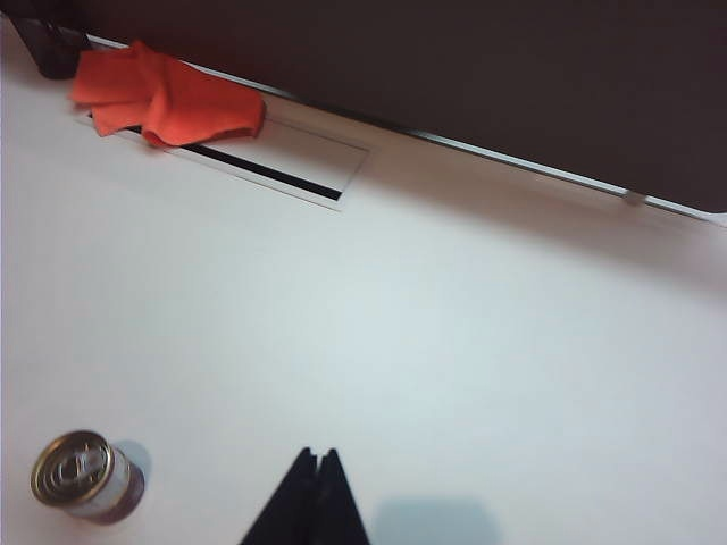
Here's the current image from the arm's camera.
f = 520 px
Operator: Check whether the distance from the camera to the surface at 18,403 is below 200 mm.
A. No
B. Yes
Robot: A
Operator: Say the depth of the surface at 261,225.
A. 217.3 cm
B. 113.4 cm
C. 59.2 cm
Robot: C
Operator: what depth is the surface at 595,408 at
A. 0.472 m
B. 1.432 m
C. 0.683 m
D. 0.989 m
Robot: A
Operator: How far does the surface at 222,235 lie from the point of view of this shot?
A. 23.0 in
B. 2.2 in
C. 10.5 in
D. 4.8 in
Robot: A
